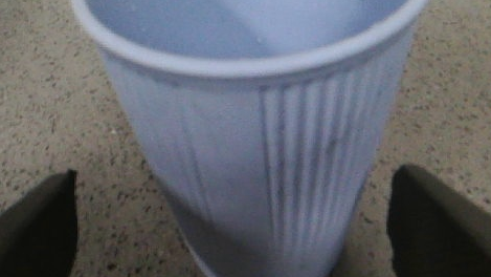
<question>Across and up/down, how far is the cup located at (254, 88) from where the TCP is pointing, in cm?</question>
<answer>Right by 0.3 cm, up by 3.3 cm.</answer>
